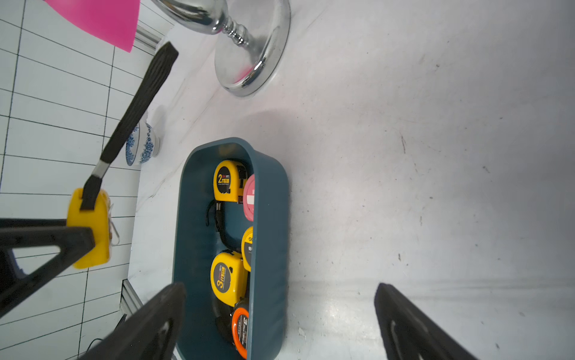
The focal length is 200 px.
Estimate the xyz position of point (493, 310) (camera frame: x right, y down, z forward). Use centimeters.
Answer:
(13.5, 7.7, 12.7)

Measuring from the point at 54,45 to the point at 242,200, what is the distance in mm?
689

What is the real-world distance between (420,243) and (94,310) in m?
0.86

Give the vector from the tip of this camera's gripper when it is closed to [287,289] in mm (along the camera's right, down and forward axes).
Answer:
(8, 65, 135)

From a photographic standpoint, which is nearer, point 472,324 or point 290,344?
point 472,324

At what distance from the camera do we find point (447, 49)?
0.508 ft

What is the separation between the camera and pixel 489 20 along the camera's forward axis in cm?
14.1

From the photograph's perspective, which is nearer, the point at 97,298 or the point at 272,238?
the point at 272,238

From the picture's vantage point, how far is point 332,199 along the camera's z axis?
0.20 meters

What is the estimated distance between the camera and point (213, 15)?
0.26 meters

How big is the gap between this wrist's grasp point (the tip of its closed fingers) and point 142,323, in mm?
55

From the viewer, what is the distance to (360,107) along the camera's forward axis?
195 mm

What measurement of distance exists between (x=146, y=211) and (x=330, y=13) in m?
0.61

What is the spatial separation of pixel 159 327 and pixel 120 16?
13.96 inches

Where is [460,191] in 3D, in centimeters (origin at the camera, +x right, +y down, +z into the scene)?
(12.8, 0.7, 14.2)

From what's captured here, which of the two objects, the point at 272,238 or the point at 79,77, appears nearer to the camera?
the point at 272,238

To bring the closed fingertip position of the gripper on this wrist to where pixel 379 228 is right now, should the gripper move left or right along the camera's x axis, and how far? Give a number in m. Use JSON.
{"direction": "right", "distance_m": 0.085}

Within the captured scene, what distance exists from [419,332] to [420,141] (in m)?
0.14

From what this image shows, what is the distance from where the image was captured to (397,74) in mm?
176

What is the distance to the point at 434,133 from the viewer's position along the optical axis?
15.5 cm

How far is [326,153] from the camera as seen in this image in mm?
214

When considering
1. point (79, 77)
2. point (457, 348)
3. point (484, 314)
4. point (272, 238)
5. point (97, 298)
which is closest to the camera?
point (457, 348)

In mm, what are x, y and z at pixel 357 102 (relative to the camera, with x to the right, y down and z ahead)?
(76, -71, 197)

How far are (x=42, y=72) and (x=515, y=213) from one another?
0.88m

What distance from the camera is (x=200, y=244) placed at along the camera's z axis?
0.30 metres

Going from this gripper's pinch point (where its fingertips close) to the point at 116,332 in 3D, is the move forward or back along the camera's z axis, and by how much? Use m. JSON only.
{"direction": "back", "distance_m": 0.030}

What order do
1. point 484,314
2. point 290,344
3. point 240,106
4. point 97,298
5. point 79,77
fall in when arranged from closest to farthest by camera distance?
point 484,314
point 290,344
point 240,106
point 79,77
point 97,298
